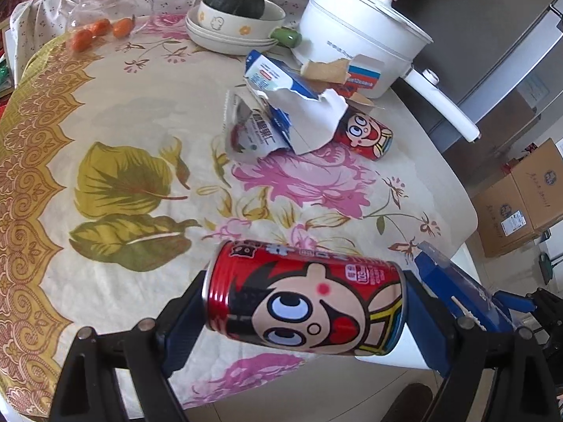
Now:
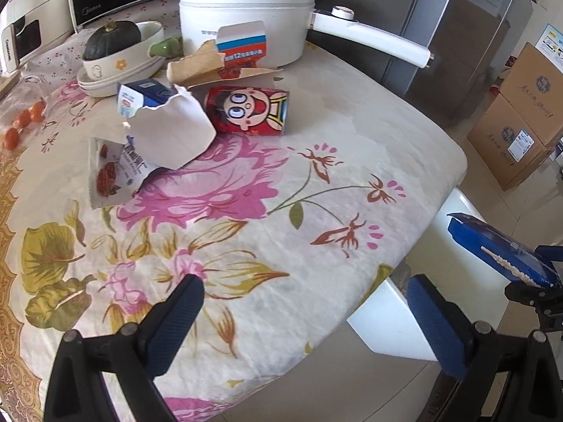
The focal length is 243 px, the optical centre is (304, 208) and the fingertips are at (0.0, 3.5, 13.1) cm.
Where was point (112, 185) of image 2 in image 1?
[237, 143]
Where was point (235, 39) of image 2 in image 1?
[362, 67]
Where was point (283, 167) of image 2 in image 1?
[373, 185]
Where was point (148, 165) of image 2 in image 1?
[276, 141]
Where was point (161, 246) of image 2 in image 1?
[280, 215]
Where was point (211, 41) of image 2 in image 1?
[346, 60]
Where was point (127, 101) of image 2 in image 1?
[266, 73]
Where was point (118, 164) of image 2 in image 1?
[243, 126]
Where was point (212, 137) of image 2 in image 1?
[328, 140]
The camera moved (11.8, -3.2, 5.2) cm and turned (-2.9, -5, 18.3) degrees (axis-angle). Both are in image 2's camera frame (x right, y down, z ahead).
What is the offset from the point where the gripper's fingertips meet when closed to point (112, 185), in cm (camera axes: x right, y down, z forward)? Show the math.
Match in image 1: (237, 143)
Lens distortion: too large to triangulate
Depth ~ 17.5 cm
Right of the camera ~ -18.2 cm
Down from the camera ~ -2.2 cm
Offset = (right, down, depth) - fingertips = (-18.2, -2.2, 17.5) - (0.0, 3.5, 13.1) = (-18.2, -5.7, 4.4) cm
Would the fingertips close on that exact spot? no
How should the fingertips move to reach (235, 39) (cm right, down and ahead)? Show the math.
Match in image 1: (362, 67)
Lens distortion: too large to triangulate
Depth ~ 22.8 cm
Right of the camera ~ -8.3 cm
Down from the camera ~ -20.2 cm
Offset = (right, down, depth) - fingertips = (-8.3, -20.2, 22.8) - (0.0, 3.5, 13.1) = (-8.3, -23.7, 9.7) cm
Would the fingertips close on that exact spot? no
